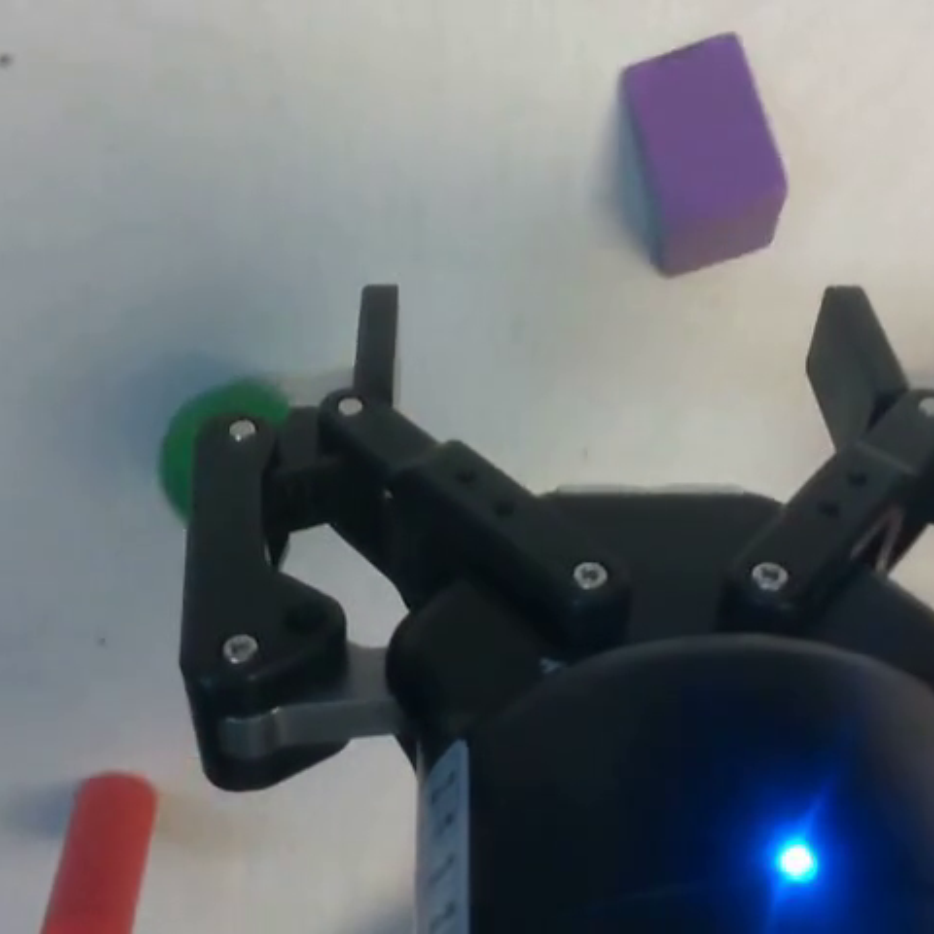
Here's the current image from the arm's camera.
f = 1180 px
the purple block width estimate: 2.9 cm
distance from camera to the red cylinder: 39.8 cm
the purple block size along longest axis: 5.4 cm
